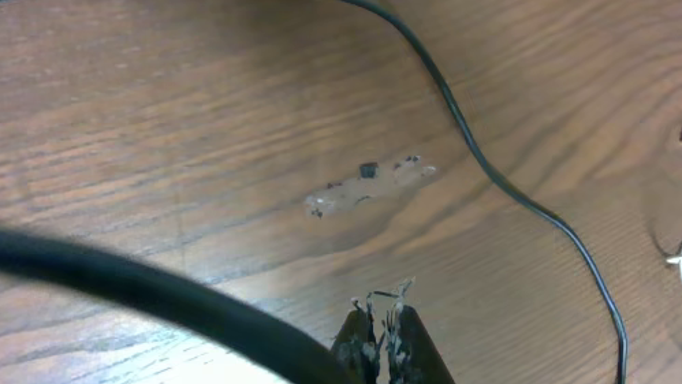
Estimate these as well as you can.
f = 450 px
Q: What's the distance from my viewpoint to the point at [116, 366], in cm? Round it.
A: 24 cm.
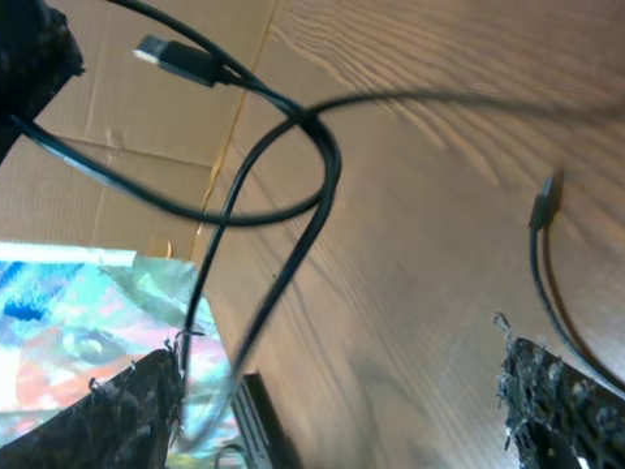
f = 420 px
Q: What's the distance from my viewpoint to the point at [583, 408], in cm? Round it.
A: 6 cm.
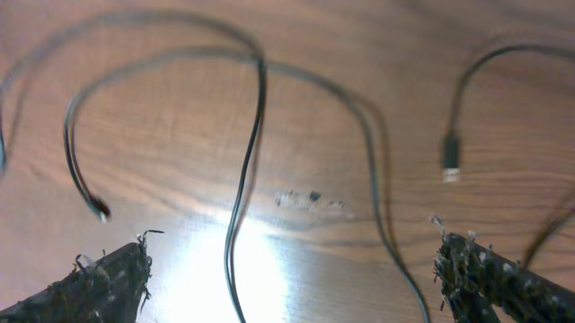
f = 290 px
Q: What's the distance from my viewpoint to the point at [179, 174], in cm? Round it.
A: 32 cm.
